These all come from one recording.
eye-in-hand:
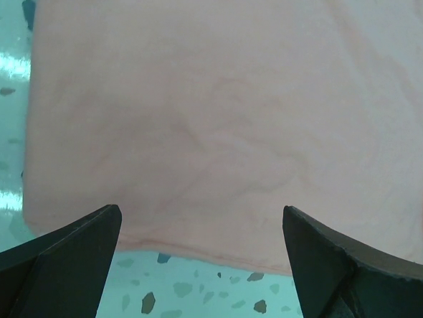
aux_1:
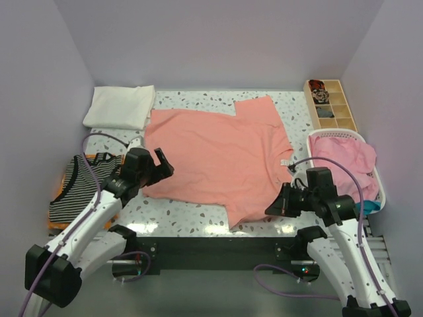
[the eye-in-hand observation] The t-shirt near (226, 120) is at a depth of 26.4cm.
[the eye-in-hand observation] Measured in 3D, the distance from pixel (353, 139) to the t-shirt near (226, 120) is 17.4cm.
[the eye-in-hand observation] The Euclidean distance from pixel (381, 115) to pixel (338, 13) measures 13.8cm.
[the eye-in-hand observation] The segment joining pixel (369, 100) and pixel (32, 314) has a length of 37.8cm.
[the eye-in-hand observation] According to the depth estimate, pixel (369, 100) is 34.1cm from the camera.
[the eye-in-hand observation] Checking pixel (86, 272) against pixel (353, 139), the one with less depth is pixel (86, 272).
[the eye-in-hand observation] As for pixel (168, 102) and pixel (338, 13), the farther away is pixel (338, 13).
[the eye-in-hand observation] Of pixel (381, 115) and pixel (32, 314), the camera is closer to pixel (32, 314).
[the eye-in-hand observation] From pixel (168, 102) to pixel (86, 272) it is 16.1cm.
